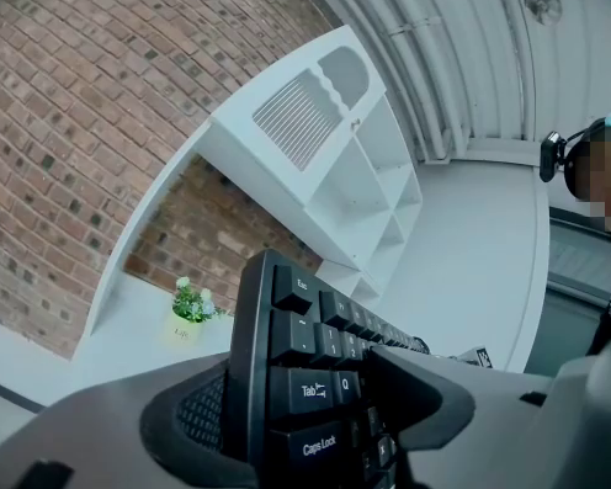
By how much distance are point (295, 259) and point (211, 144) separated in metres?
0.611

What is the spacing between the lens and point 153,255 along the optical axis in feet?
1.724

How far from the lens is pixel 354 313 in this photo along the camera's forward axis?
0.368 ft

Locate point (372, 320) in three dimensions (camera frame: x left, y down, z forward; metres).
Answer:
(-0.049, 0.055, 0.124)

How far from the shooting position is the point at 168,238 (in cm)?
54.9

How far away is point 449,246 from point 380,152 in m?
0.783

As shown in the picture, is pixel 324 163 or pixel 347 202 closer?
pixel 324 163

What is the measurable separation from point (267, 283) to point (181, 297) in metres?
0.482

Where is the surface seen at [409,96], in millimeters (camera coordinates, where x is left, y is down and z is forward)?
(-719, -1052, 1020)

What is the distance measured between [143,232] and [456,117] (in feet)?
5.808

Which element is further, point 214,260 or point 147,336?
point 214,260

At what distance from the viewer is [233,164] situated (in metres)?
0.458

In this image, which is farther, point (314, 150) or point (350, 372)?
point (314, 150)

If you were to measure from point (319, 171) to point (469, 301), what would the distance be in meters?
1.108

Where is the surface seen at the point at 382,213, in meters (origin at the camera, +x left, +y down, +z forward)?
(-0.347, -0.142, 0.802)

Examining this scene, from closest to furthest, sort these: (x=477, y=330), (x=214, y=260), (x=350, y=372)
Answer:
(x=350, y=372) → (x=214, y=260) → (x=477, y=330)

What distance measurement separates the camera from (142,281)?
0.466 metres

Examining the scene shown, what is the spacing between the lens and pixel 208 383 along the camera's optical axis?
0.063 m

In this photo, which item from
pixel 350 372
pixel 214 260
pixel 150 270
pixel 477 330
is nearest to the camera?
pixel 350 372

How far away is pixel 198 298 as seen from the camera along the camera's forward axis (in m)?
0.445

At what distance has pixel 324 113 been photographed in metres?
0.466

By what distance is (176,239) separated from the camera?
567 millimetres

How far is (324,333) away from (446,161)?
5.671 feet
